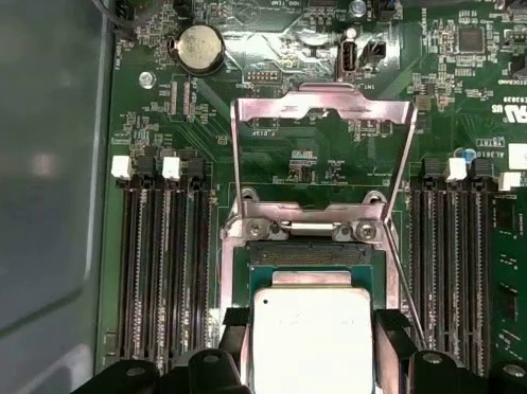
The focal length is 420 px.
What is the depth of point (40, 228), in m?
0.141
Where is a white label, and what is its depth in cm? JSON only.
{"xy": [522, 155], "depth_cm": 18.5}
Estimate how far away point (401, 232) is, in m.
0.181
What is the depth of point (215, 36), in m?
0.186
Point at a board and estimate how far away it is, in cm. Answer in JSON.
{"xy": [501, 82], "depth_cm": 18.9}
